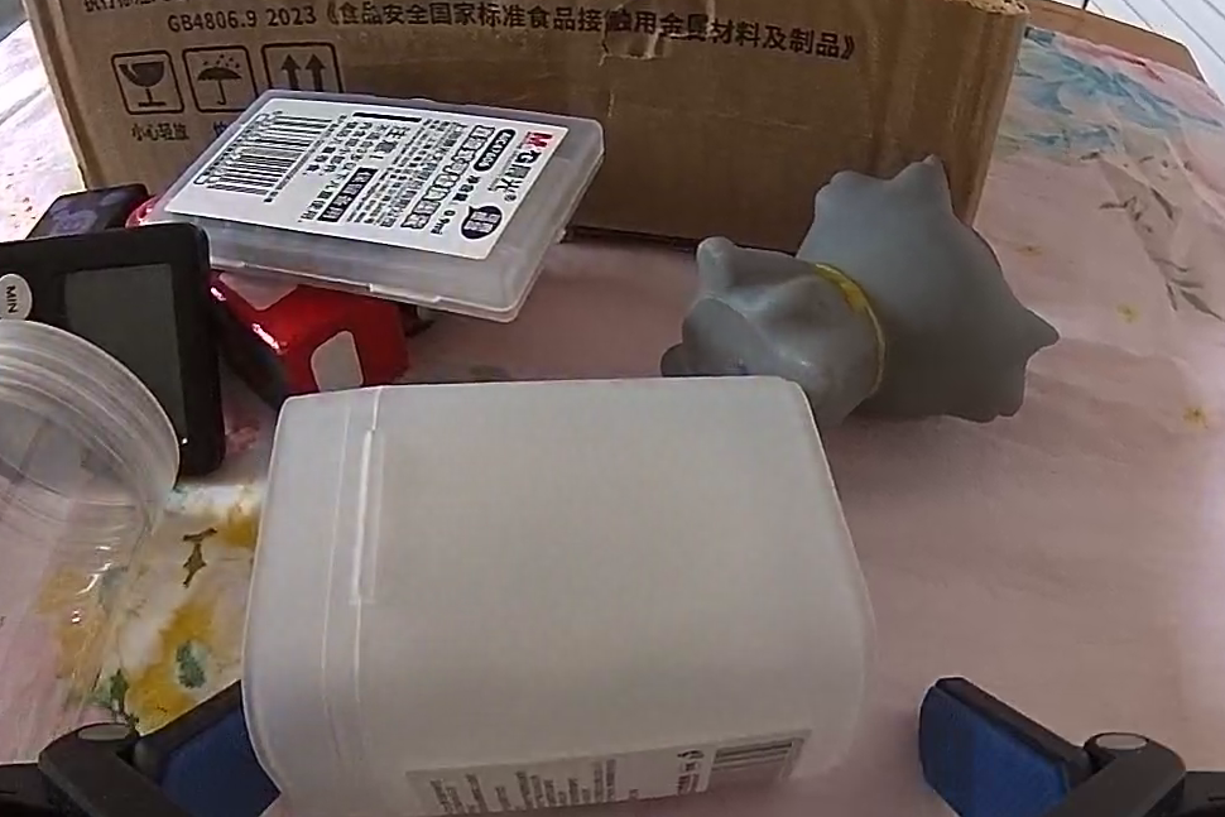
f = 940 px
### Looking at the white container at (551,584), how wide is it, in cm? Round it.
Around 8 cm across.

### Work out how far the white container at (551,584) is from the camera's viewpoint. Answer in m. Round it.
0.12 m from the camera.

